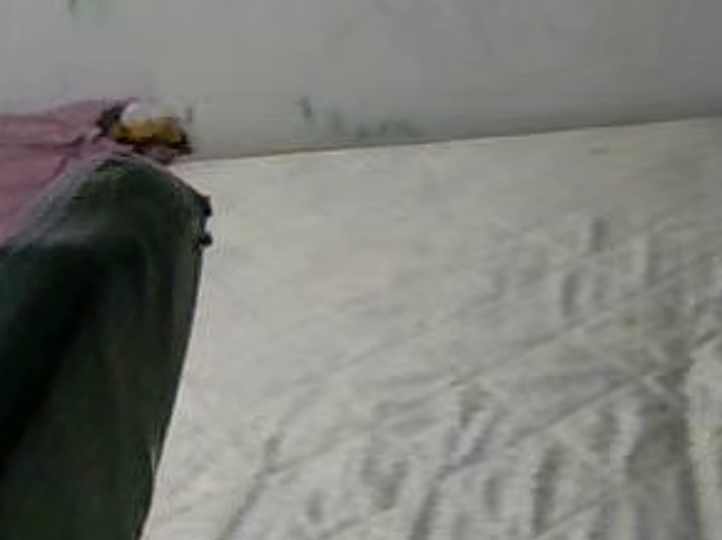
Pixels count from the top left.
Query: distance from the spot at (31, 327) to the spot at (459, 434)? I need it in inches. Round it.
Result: 30 inches.
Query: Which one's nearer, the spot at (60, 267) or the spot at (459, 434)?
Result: The spot at (60, 267).
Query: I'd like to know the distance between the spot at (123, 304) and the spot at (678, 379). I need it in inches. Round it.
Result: 30 inches.
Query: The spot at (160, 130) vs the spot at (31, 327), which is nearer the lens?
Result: The spot at (31, 327).
